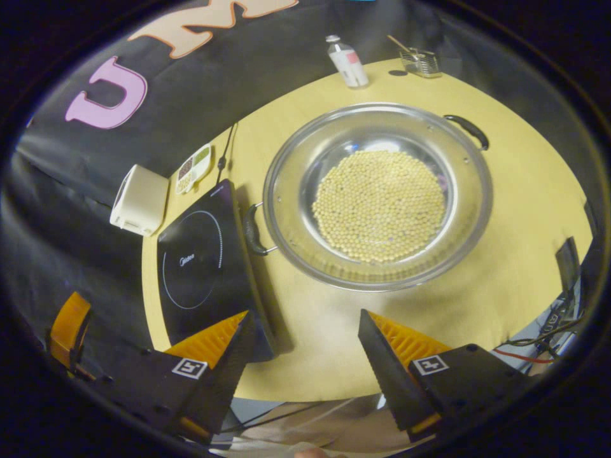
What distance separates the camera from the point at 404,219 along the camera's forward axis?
243 mm

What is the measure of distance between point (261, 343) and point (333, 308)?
11.3 cm

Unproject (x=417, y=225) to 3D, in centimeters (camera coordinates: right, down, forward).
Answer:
(14.2, -0.6, 23.3)

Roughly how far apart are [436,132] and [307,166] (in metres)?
0.202

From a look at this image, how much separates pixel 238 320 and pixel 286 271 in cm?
17.5

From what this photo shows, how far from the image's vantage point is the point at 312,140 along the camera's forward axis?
0.927 ft

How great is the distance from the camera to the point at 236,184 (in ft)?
1.404

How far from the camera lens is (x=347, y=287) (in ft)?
0.615

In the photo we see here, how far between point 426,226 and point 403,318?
13.4 cm

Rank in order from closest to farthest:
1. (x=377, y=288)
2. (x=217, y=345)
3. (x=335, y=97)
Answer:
(x=217, y=345) → (x=377, y=288) → (x=335, y=97)

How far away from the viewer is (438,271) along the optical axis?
0.517 ft

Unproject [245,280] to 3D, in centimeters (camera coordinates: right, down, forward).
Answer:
(-8.5, 8.3, 27.4)

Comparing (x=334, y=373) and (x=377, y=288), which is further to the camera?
(x=334, y=373)

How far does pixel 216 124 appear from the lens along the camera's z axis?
511 millimetres

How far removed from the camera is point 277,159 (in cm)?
28.1

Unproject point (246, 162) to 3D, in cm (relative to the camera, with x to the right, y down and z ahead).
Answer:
(-13.8, -17.8, 44.3)

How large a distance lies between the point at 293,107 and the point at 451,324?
0.608m

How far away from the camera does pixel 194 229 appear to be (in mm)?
356

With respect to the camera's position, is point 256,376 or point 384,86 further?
point 384,86

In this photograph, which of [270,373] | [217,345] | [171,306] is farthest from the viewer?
[171,306]

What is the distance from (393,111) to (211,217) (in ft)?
1.171

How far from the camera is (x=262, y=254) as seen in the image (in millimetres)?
328

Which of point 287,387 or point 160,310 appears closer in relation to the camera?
point 287,387
